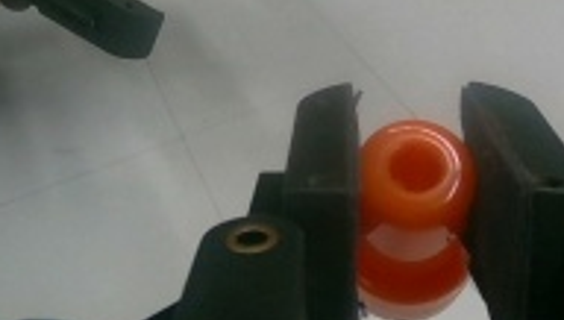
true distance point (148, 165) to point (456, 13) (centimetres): 17.3
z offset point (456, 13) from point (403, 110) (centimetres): 4.6
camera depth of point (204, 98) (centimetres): 30.3
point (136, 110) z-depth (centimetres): 30.5
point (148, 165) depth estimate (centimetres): 27.7
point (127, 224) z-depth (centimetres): 25.4
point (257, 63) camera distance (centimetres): 31.7
